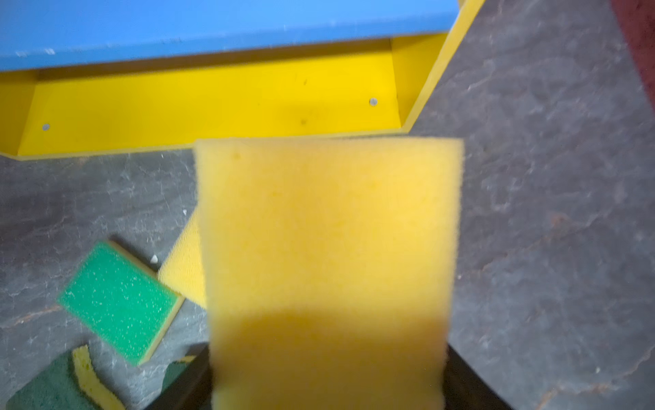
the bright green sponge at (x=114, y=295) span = 0.116 m
